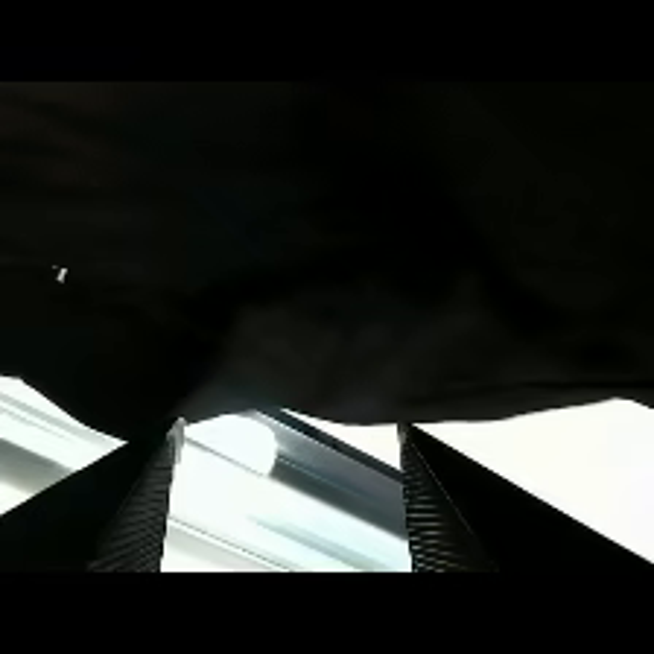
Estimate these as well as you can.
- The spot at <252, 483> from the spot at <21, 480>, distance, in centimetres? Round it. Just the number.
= 9
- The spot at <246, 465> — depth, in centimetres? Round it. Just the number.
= 26
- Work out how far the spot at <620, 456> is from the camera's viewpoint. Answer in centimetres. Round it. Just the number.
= 26
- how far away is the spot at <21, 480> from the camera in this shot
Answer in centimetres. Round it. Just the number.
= 25
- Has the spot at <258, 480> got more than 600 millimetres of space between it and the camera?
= No
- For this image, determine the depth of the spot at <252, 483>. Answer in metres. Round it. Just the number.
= 0.26
